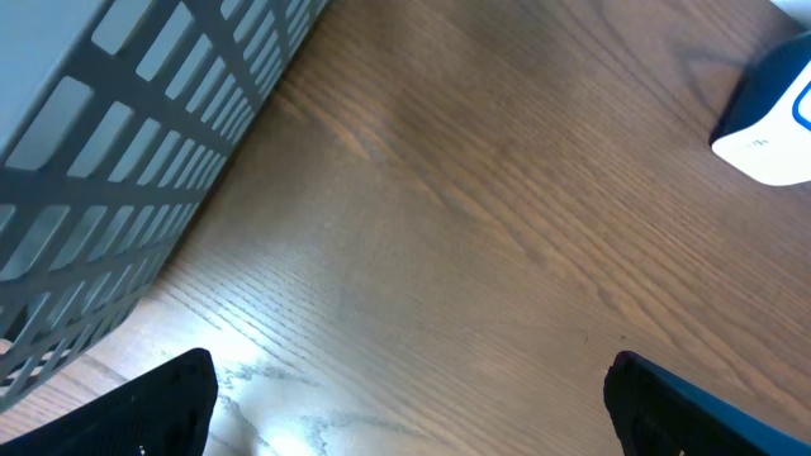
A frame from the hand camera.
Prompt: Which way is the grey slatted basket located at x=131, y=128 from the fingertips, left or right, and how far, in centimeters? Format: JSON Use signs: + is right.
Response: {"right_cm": -9.6}

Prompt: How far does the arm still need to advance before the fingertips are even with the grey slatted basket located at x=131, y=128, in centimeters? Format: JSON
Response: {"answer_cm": 7.2}

